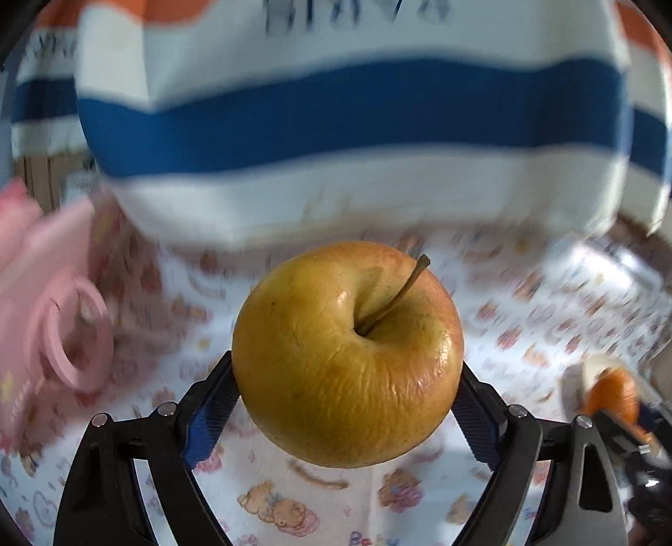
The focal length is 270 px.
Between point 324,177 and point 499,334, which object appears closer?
point 324,177

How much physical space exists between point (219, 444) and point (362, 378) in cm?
13.7

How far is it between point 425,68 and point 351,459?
0.653ft

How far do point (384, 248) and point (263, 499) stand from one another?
0.512ft

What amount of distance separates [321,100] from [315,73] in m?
0.022

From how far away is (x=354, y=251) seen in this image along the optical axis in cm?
9.8

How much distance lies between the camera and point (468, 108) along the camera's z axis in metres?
0.128

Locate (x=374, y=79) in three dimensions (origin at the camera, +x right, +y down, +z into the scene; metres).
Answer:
(0.023, -0.118, 0.131)

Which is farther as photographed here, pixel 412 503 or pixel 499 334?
pixel 499 334

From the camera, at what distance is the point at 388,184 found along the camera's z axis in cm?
15.1

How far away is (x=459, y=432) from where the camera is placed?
0.168 metres

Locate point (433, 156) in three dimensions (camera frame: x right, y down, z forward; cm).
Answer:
(5.8, -7.1, 14.3)

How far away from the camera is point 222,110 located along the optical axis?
14.1 centimetres

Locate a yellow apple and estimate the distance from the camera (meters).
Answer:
(348, 353), 0.073 meters

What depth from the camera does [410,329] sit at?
0.082 meters

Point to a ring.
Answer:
(75, 337)

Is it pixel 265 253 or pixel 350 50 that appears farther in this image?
pixel 265 253

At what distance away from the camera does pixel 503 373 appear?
22.9 centimetres

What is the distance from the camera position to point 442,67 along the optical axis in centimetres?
12.1
